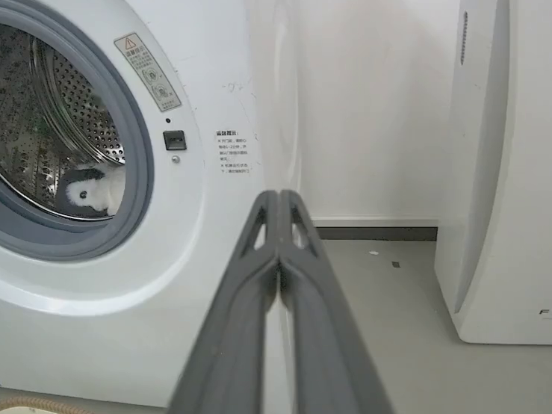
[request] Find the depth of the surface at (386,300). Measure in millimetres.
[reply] 829
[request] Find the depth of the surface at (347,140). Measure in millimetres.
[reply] 888
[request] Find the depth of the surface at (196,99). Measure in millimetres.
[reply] 348
